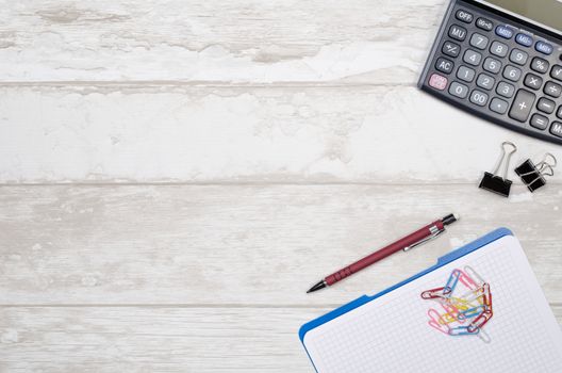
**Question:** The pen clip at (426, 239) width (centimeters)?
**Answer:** 0.4cm.

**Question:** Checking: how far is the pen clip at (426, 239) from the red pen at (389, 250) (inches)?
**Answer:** 1.3in.

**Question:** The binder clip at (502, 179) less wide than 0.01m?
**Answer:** No.

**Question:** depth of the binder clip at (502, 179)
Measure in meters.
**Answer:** 0.772m.

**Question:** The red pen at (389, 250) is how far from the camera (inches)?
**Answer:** 30.5in.

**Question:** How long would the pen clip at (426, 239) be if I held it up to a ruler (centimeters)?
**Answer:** 3.8cm.

